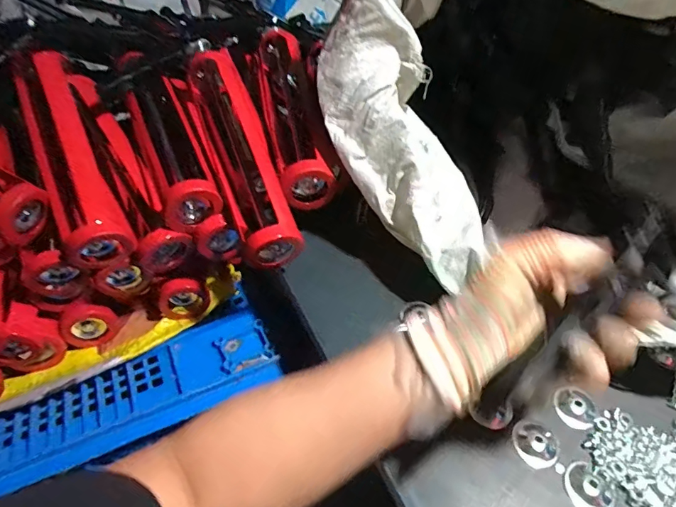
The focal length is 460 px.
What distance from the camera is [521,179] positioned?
48.4cm

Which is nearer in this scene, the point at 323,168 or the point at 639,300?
the point at 639,300

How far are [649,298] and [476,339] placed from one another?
0.119 meters

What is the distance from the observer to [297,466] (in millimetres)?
281

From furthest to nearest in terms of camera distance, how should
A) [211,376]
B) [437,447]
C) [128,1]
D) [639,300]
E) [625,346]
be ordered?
[128,1] → [211,376] → [437,447] → [639,300] → [625,346]

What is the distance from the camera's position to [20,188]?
40.8cm

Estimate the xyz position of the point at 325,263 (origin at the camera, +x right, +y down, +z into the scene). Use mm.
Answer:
(-12, 10, 462)

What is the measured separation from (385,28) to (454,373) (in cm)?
28.8

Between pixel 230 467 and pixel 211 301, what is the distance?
26.9 cm

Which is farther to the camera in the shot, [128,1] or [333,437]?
[128,1]

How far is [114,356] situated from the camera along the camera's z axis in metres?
0.483

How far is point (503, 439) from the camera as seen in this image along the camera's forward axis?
34.7 centimetres

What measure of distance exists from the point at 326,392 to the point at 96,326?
0.331 m

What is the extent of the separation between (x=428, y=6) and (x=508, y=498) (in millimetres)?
398

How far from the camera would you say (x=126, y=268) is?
455 millimetres

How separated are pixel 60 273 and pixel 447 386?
373mm

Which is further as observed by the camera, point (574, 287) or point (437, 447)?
point (437, 447)

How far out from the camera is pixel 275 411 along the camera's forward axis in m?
0.291

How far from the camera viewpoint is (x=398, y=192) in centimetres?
41.4

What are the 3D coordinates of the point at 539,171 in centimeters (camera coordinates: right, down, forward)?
(21.0, -8.5, 48.1)

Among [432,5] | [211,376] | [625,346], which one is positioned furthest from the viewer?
[211,376]

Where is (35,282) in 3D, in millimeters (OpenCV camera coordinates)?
(-282, 27, 431)

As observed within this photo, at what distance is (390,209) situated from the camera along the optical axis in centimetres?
41.7
